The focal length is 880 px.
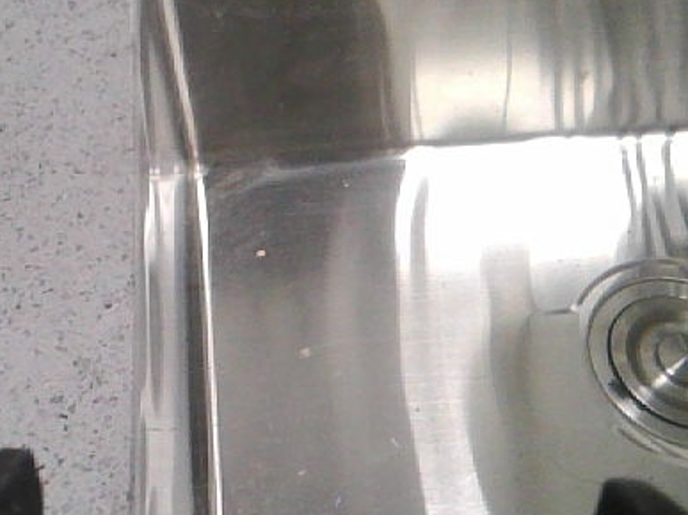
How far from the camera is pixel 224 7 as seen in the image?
466mm

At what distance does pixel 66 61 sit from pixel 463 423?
282 mm

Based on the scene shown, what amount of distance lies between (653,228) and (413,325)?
174 millimetres

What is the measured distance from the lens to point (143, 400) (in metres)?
0.270

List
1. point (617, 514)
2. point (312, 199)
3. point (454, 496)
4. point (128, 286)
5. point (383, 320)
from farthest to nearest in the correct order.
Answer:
point (312, 199) > point (383, 320) > point (454, 496) > point (128, 286) > point (617, 514)

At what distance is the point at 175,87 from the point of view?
50.4 cm

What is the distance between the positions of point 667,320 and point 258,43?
289mm

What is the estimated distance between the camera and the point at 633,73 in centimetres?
55.9

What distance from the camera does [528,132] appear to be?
588mm

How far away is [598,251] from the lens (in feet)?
1.827

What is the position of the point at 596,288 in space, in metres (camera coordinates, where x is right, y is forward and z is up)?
(0.151, 0.543, -0.019)

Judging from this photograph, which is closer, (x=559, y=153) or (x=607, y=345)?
(x=607, y=345)

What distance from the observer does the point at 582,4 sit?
0.505m

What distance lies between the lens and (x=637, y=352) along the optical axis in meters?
0.522

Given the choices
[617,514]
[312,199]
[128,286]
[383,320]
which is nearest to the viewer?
[617,514]

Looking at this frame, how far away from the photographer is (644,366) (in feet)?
1.698

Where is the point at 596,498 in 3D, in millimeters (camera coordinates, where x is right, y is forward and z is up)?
(132, 474, -127)

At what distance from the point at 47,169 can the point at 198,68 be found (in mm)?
202

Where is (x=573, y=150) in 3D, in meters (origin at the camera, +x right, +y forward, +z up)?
(0.150, 0.592, 0.071)

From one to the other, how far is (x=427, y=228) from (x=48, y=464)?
0.335 m

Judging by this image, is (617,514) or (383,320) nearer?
(617,514)

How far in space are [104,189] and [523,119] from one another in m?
0.343

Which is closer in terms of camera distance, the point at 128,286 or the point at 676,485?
the point at 128,286
